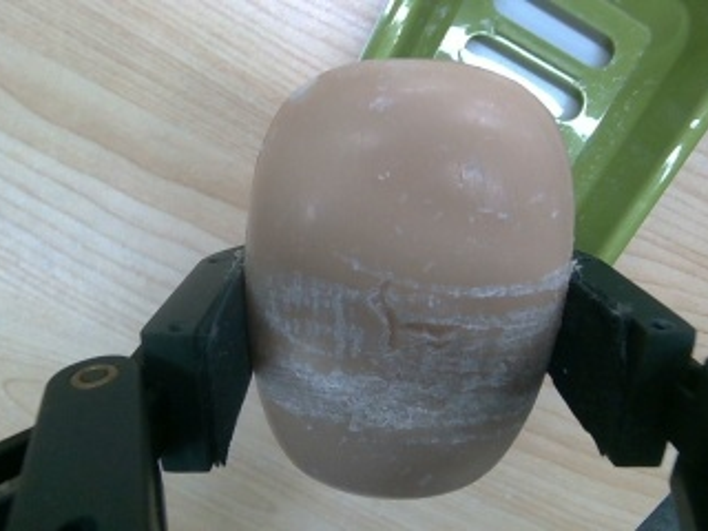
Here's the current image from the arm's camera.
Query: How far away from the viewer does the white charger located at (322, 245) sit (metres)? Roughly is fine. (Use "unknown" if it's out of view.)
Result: unknown
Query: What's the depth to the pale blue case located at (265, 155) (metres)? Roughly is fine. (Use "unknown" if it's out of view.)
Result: unknown
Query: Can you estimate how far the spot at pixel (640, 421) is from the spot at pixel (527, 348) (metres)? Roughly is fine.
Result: It's about 0.02m.
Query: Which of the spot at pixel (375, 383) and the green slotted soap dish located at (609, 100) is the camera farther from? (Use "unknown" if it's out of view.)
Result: The green slotted soap dish located at (609, 100), it's more distant.
